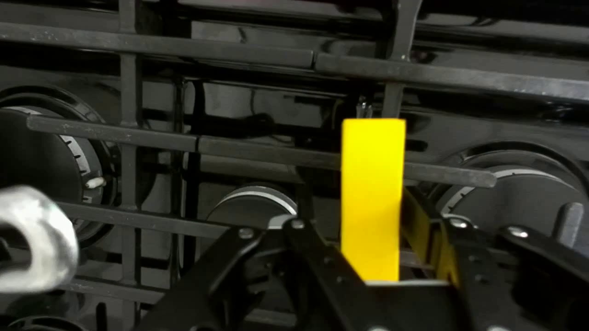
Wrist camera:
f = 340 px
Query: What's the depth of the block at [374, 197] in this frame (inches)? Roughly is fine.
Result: 6 inches
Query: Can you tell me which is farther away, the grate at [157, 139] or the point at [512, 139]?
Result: The point at [512, 139]
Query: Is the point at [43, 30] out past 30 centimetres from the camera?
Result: No
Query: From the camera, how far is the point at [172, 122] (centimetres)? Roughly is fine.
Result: 24 centimetres
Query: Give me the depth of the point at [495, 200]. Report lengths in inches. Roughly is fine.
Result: 9 inches
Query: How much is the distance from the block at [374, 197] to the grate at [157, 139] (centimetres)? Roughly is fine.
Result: 12 centimetres
